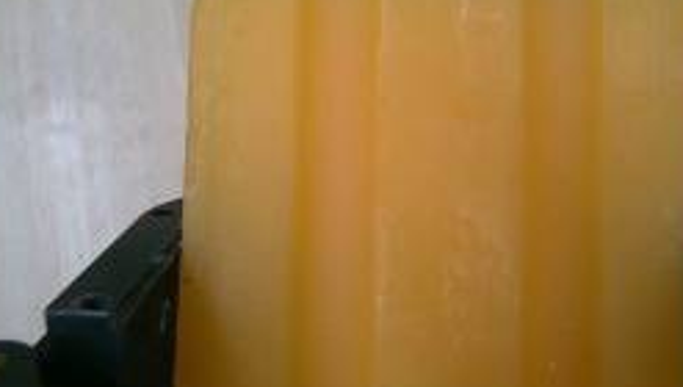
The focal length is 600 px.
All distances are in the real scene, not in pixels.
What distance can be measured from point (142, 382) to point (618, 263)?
5.8cm

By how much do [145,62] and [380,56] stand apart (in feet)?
0.550

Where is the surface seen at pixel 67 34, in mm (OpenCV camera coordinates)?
(-98, -57, 220)

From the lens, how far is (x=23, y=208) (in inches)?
8.33

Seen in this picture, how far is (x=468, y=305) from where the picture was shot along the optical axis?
0.071 m

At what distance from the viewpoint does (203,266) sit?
7.6cm

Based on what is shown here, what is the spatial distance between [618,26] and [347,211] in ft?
0.135

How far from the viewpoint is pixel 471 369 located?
7.1 cm

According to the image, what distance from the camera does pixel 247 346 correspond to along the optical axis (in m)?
0.074

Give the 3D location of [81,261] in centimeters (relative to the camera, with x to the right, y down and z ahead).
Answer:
(-8.8, 2.3, 21.0)

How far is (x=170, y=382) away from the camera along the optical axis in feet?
0.248

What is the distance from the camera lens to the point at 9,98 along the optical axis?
0.709 ft

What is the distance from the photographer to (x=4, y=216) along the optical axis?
0.211 m

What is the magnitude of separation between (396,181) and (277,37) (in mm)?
24
